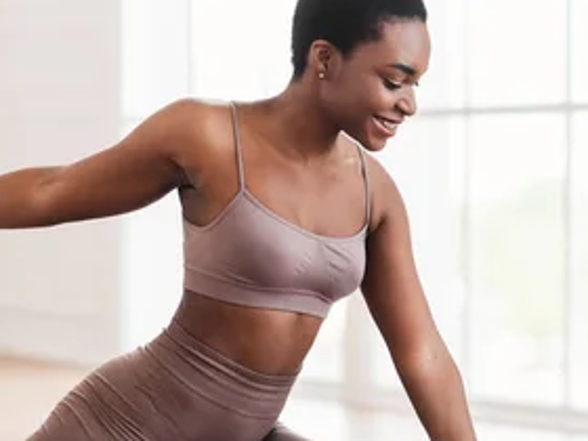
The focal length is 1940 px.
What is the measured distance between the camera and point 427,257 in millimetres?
6052

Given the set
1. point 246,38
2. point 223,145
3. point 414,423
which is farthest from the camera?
point 246,38

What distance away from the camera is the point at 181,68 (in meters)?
7.14

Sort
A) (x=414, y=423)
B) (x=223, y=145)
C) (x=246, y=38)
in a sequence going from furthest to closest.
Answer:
(x=246, y=38), (x=414, y=423), (x=223, y=145)

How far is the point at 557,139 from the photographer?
5.63 metres

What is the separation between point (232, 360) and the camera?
2941mm

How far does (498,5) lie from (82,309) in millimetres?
2383

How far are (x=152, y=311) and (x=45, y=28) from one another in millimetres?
1265

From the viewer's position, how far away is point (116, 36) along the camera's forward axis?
24.0 ft

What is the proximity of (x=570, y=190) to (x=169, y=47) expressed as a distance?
2.11 metres

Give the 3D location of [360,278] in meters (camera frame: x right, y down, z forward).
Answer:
(0.10, 0.09, 3.00)

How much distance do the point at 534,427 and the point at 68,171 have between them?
2.94 metres

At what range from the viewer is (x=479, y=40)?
19.4ft

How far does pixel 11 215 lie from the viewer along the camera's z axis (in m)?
2.94

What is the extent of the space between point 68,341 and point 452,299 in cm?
207

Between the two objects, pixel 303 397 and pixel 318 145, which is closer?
pixel 318 145

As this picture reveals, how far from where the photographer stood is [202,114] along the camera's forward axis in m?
2.93

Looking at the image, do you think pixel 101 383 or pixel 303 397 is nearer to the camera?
pixel 101 383

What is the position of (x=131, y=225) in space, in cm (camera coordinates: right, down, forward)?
(-61, 2, 727)

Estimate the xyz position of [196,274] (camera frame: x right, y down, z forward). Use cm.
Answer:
(-15, 8, 295)

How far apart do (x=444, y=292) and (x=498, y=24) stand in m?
0.85

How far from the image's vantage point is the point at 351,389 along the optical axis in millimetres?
6246

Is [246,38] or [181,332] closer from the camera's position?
[181,332]
